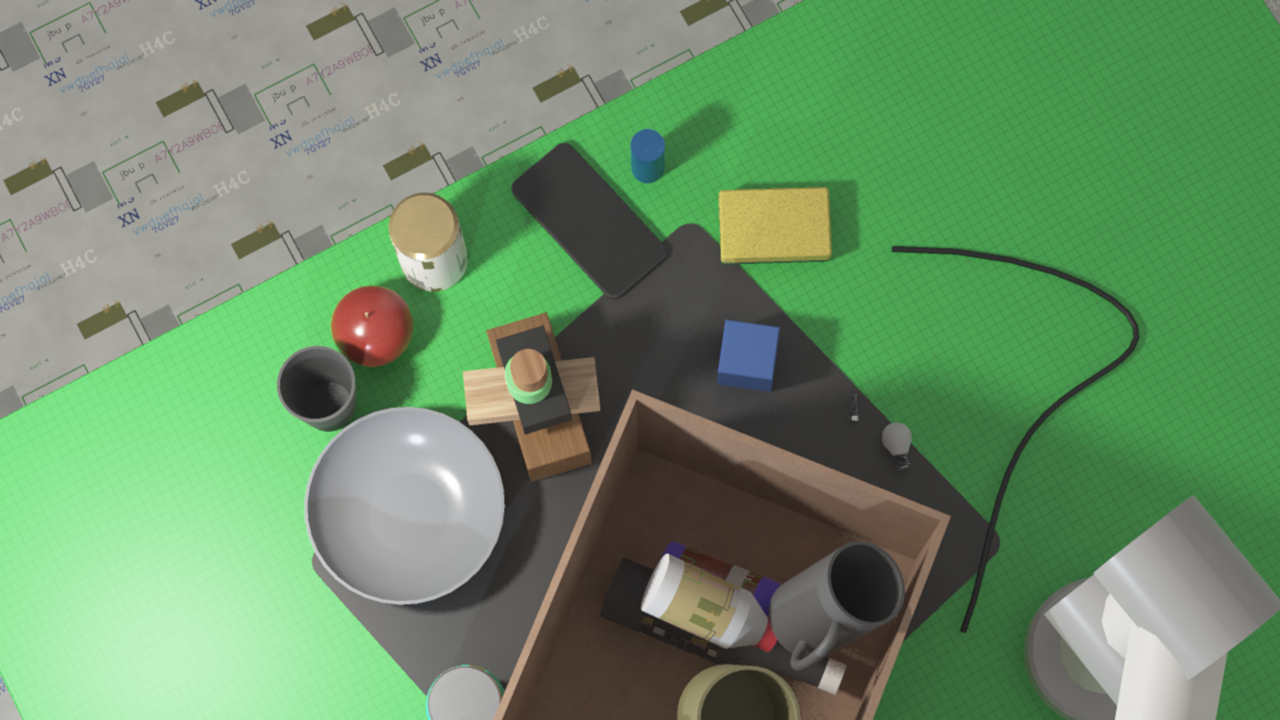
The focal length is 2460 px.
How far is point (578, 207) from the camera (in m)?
2.432
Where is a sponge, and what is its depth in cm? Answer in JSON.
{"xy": [775, 225], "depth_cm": 240.9}
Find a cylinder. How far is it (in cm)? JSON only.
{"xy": [647, 156], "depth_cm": 238.2}
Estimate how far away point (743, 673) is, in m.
2.181
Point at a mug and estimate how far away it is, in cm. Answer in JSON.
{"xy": [818, 612], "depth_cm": 211.9}
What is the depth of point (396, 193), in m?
3.230
